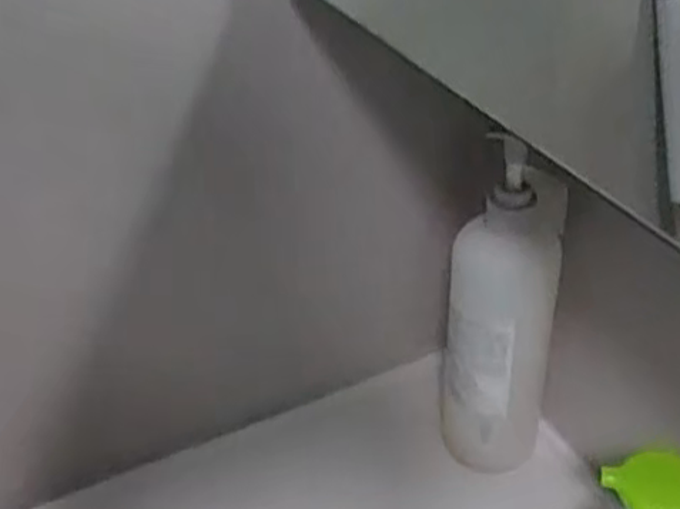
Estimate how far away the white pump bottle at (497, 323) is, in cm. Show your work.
Edges: (522, 142), (477, 469)
Real size ≈ 21.8 cm
Apparent size = √((522 - 477)² + (469 - 142)²) = 330 px
Focal length ≈ 900 px
Depth = focal length × real size / apparent size = 900 × 21.8 / 330 = 59.5 cm
